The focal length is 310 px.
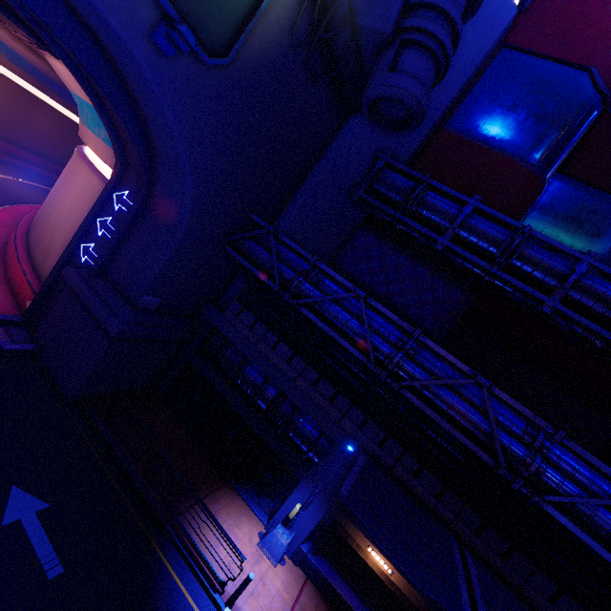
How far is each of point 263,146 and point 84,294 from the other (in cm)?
963

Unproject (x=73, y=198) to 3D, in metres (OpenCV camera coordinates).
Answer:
(-12.64, -5.84, 16.61)

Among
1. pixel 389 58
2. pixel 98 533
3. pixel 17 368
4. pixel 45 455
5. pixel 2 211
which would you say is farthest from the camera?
pixel 2 211

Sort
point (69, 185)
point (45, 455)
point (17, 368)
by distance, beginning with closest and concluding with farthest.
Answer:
point (45, 455)
point (17, 368)
point (69, 185)

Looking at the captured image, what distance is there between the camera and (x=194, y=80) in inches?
360

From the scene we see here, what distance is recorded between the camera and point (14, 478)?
9.16 m

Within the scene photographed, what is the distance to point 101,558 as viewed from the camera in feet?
29.0

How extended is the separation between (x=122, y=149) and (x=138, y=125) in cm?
270

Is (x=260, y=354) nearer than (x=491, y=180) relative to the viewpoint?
Yes

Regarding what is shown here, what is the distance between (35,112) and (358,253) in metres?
44.8

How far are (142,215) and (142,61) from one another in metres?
6.39

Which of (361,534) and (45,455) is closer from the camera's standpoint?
(45,455)

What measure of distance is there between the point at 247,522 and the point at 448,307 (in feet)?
44.0

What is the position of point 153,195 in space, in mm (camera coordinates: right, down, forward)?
(-6410, -4641, 12859)

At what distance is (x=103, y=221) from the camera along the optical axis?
1388cm

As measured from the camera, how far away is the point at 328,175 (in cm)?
1572

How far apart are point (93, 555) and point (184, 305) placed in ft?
31.0

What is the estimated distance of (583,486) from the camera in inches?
376

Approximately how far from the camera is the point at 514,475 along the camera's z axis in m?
9.57

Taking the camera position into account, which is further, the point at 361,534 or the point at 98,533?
the point at 361,534

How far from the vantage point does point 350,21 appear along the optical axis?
11703 millimetres

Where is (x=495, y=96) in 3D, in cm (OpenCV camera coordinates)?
(1041, -1141, 1670)

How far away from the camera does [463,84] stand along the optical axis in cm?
1644
